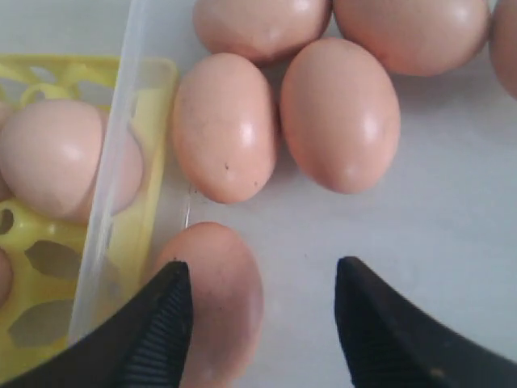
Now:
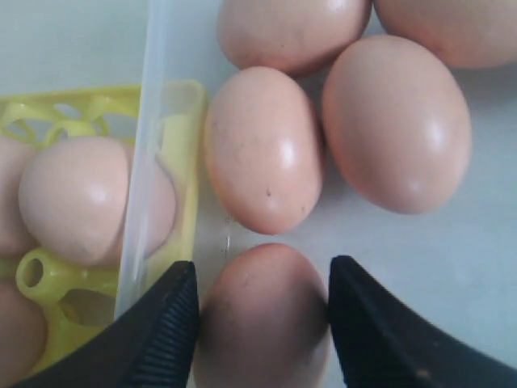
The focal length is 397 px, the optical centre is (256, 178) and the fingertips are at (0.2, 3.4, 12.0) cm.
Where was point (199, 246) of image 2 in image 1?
[161, 212]
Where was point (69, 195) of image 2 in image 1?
[47, 152]
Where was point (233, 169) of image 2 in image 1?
[197, 142]
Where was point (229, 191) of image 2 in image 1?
[192, 161]
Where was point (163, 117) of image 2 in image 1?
[137, 90]
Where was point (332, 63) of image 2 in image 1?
[293, 57]
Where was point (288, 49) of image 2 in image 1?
[256, 41]
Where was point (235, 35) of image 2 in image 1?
[210, 24]
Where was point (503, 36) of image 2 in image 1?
[434, 53]
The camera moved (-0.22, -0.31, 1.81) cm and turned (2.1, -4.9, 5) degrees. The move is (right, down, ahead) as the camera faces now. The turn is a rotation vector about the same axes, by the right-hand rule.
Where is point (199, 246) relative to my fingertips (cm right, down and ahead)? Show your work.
Same point in image 1: (161, 212)
Lens distortion: small
With the camera's turn undone = (161, 212) rotated by (-2.1, 4.9, -5) degrees = (200, 233)
Parallax in y = 233 - 246 = -13 px
Pixels from centre = 233 - 178 = 55 px
Depth = (focal length · move down - pixels from centre · move ahead) / parallax = (397 · (-0.31) - 55 · 1.81) / (-13) = (-123.07 - 99.55) / (-13) = -222.62 / (-13) = 17.1 cm
Right of the camera = (x - centre x) · depth / focal length = (199 - 256) · 17.1 / 397 = -2.5 cm
Down from the camera = (y - centre y) · depth / focal length = (246 - 178) · 17.1 / 397 = 2.9 cm
From the fingertips = (right, down, depth) - fingertips = (-2.5, 2.9, 17.1) - (0.2, 3.4, 12.0) = (-2.7, -0.5, 5.1) cm
Would the fingertips close on that exact spot? no
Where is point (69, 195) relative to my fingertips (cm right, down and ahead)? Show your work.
Same point in image 1: (47, 152)
Lens distortion: small
With the camera's turn undone = (47, 152) rotated by (-2.1, 4.9, -5) degrees = (88, 183)
Parallax in x = 88 - 69 = 19 px
Pixels from centre = 88 - 256 = -168 px
Depth = (focal length · move right - pixels from centre · move ahead) / parallax = (397 · (-0.22) - (-168) · 1.81) / 19 = (-87.34 - (-304.08)) / 19 = 216.74 / 19 = 11.4 cm
Right of the camera = (x - centre x) · depth / focal length = (69 - 256) · 11.4 / 397 = -5.4 cm
Down from the camera = (y - centre y) · depth / focal length = (195 - 178) · 11.4 / 397 = 0.5 cm
From the fingertips = (right, down, depth) - fingertips = (-5.4, 0.5, 11.4) - (0.2, 3.4, 12.0) = (-5.6, -2.9, -0.6) cm
Would the fingertips close on that exact spot? no
